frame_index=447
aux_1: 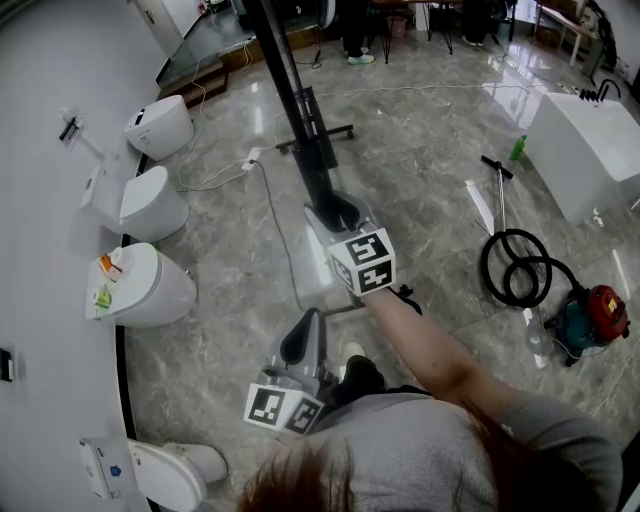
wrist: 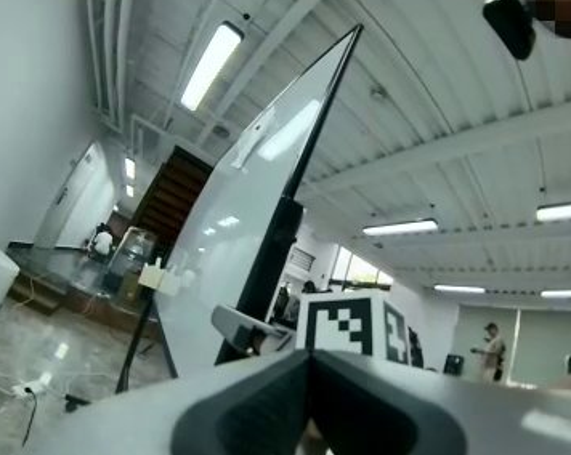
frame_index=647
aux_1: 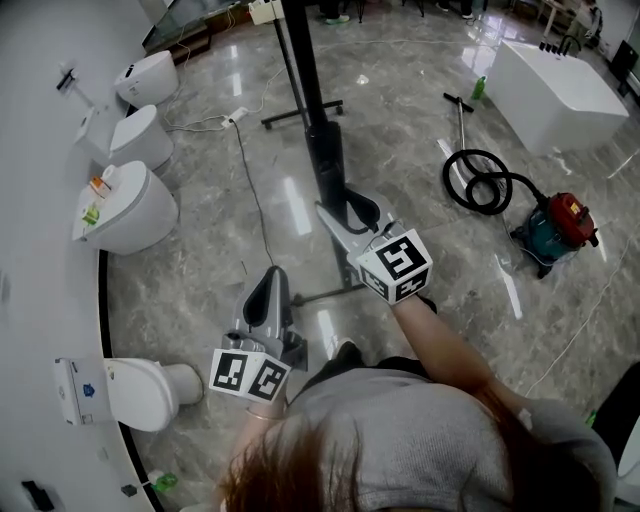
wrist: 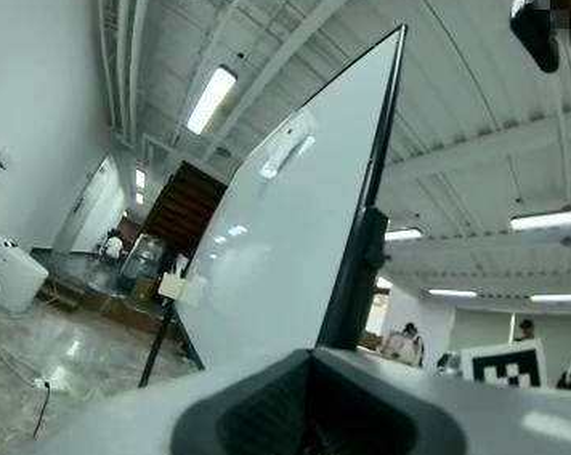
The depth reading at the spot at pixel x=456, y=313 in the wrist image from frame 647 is four hundred seventy centimetres.
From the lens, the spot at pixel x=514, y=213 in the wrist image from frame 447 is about two hundred twenty-seven centimetres away.
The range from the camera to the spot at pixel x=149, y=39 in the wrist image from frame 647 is one hundred ninety centimetres.
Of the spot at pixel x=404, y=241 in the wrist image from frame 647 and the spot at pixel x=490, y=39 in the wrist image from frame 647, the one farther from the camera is the spot at pixel x=404, y=241 in the wrist image from frame 647.
